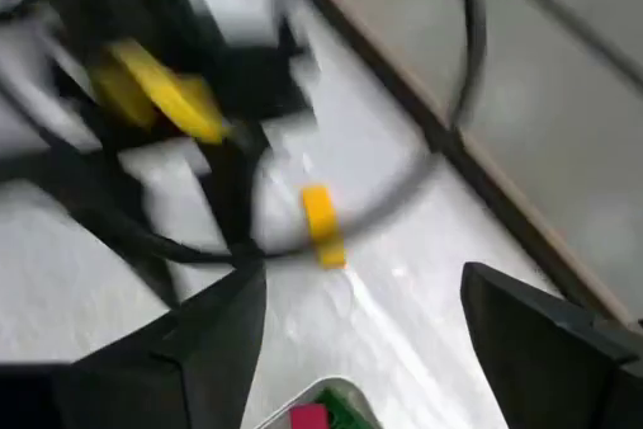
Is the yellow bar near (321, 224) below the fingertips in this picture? no
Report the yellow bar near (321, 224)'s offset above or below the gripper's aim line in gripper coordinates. down 8.7 cm
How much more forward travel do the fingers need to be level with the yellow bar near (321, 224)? 25.8 cm
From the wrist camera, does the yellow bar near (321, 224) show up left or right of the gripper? left
